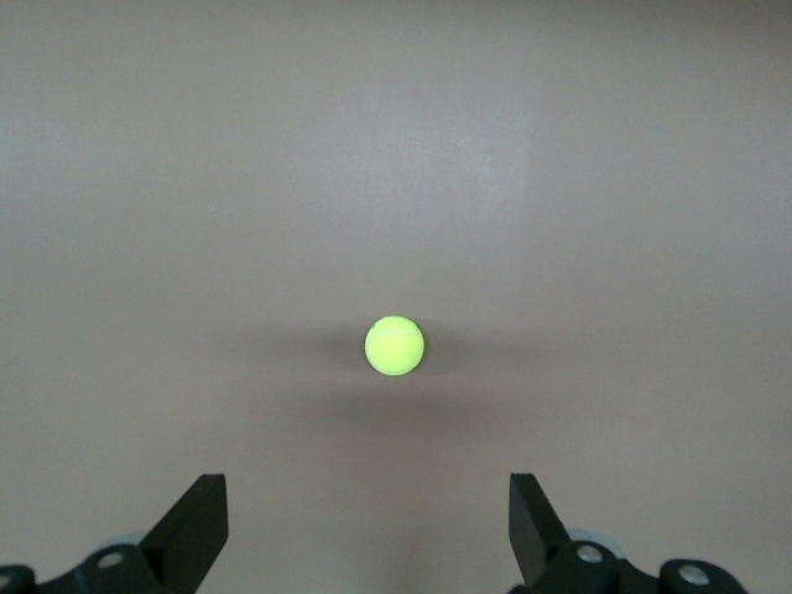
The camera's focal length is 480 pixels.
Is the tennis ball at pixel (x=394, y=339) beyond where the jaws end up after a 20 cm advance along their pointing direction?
yes
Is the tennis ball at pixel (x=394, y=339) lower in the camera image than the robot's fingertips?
no
